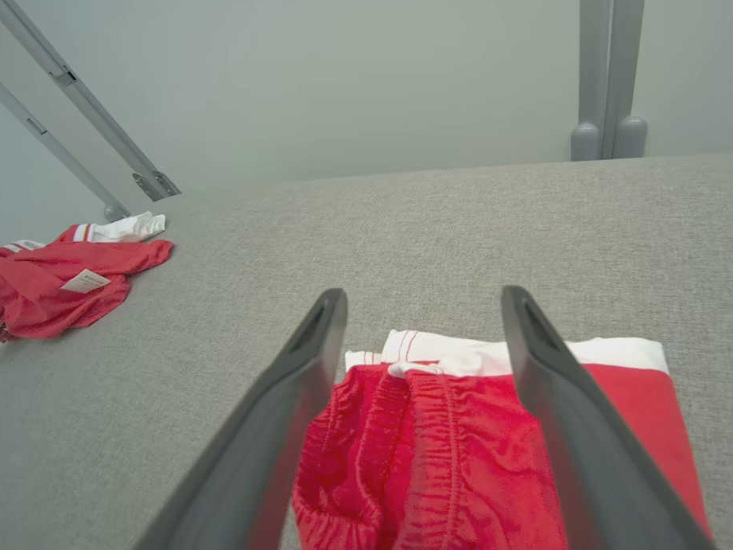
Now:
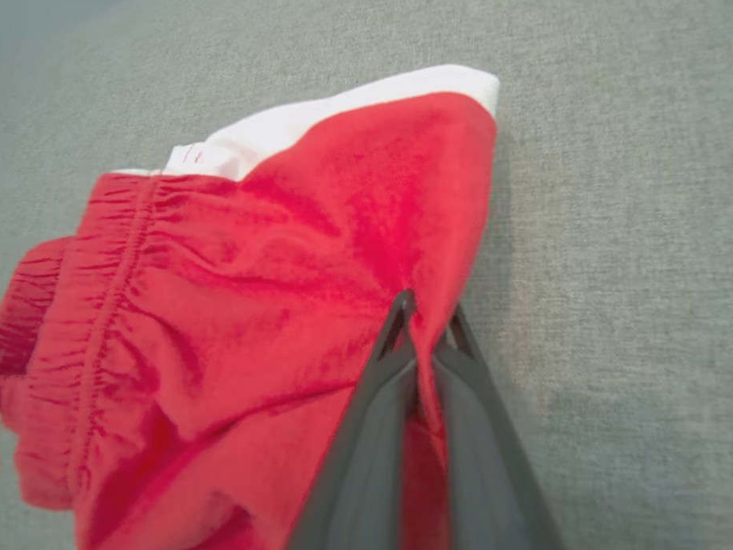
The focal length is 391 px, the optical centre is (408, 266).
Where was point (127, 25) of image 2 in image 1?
[384, 205]
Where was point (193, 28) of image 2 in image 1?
[455, 225]
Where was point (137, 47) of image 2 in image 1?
[401, 228]
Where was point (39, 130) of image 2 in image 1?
[309, 275]
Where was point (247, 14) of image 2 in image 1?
[507, 226]
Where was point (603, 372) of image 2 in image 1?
out of view
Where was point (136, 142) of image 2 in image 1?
[419, 312]
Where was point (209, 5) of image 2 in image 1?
[465, 209]
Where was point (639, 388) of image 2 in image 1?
out of view
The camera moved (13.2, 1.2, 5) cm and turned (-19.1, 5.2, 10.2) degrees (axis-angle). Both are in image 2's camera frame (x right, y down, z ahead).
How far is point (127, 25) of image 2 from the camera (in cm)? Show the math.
Match in image 1: (384, 205)
Lens distortion: too large to triangulate
Depth by eye: about 28.0 cm
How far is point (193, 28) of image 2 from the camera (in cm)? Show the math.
Match in image 1: (455, 225)
Lens distortion: small
Without the rotation = (455, 225) rotated by (19.1, -5.2, -10.2) degrees = (401, 79)
Shift in x = 401 - 193 = 208 px
Pixels from centre = 401 - 408 = -7 px
Depth = (focal length * move right - pixels from centre * move ahead) / shift = (391 * 13.2 - (-7) * 5) / 208 = (5161.2 - (-35)) / 208 = 5196.2 / 208 = 25.0 cm
